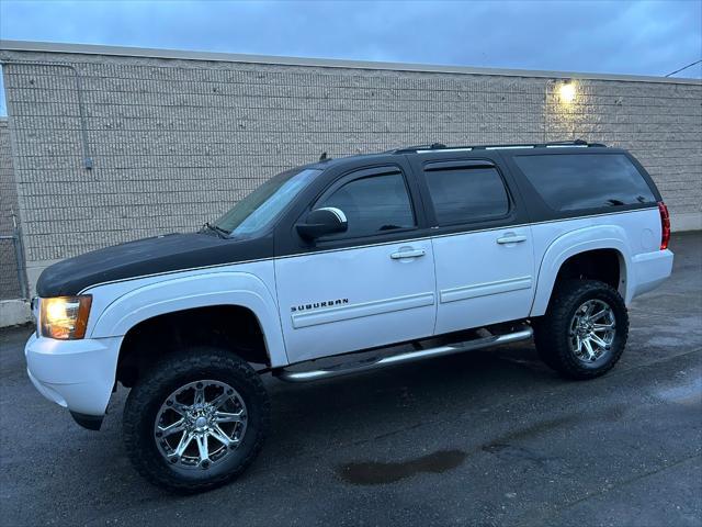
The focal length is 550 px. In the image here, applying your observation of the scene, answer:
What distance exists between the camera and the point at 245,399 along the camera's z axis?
11.8 feet

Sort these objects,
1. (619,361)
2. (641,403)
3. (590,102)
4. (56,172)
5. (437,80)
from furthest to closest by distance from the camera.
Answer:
(590,102) > (437,80) > (56,172) > (619,361) > (641,403)

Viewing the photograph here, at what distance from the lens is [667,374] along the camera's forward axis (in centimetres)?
510

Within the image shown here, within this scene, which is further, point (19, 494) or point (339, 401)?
point (339, 401)

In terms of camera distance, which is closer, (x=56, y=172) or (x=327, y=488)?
(x=327, y=488)

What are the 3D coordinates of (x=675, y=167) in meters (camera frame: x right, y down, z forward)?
(8.93, -2.64, 15.28)

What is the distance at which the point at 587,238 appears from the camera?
4.85 metres

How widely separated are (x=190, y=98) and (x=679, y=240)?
1237 cm

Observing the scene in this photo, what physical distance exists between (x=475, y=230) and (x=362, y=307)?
1.16 m

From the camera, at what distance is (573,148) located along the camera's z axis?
16.9 ft

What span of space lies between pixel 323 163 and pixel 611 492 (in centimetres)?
295

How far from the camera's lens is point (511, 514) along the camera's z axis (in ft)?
10.0

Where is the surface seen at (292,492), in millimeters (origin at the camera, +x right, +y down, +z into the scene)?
(-363, 1414, 3430)

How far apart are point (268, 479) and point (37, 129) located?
764 cm

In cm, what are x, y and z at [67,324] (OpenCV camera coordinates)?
(-166, 36, 325)

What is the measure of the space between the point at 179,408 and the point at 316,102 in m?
8.19

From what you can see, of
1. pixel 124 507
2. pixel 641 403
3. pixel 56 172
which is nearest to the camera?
pixel 124 507

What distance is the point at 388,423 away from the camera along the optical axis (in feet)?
14.3

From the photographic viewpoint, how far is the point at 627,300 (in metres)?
5.27

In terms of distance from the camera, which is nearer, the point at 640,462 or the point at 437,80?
the point at 640,462

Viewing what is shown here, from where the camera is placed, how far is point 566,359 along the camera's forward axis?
15.8ft

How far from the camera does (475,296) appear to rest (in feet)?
14.3

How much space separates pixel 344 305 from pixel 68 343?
1728 mm
